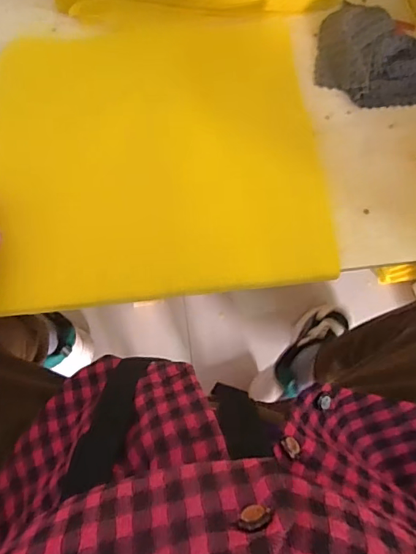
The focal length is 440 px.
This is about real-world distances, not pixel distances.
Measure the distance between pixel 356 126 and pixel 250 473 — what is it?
42.9 centimetres

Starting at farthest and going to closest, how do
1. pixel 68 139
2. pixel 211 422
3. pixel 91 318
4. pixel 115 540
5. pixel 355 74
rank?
pixel 91 318, pixel 355 74, pixel 68 139, pixel 211 422, pixel 115 540

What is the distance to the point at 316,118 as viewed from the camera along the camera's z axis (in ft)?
1.709

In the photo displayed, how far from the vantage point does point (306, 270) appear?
1.491 feet

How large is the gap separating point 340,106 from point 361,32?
0.336ft

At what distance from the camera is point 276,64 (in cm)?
49.1

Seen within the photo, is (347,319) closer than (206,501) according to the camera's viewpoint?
No

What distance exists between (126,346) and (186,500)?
63.6 centimetres

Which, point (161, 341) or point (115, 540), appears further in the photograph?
point (161, 341)

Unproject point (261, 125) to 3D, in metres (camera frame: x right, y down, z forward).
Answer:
(0.060, -0.171, 0.482)

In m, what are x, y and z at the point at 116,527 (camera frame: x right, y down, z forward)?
(-0.042, 0.109, 0.214)

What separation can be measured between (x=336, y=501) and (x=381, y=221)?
33.1cm

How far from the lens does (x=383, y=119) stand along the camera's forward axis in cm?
52.9

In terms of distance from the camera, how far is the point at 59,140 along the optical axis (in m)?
0.439

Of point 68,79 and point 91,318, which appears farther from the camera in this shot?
point 91,318

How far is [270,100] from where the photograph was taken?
19.00 inches

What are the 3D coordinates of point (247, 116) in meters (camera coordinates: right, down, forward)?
(0.045, -0.183, 0.483)

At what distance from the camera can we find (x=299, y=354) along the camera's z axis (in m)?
0.746

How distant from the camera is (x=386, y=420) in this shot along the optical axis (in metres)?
0.406

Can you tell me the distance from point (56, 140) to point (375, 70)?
0.403 metres

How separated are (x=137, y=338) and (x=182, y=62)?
523 millimetres

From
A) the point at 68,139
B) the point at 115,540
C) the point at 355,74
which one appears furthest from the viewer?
the point at 355,74

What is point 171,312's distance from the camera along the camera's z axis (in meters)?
0.856
